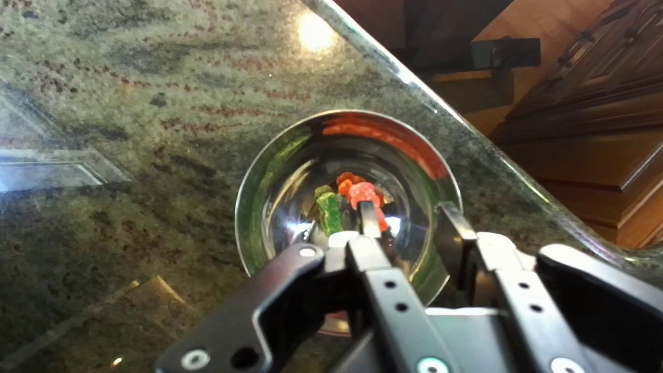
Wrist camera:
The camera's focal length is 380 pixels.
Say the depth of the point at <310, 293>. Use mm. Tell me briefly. Looking through the camera, the point at <310, 293> is about 115 millimetres away.
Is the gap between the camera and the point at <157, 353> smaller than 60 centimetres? Yes.
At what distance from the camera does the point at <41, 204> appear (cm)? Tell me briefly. The point at <41, 204> lies at roughly 27.4 centimetres from the camera.
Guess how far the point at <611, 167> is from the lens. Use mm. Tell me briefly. The camera is separated from the point at <611, 167> by 454 millimetres.
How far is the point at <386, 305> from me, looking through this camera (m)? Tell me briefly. From where the picture was taken, the point at <386, 305> is about 0.089 metres away.
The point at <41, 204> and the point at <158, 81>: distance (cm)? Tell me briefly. The distance of the point at <41, 204> from the point at <158, 81> is about 12.5 centimetres.
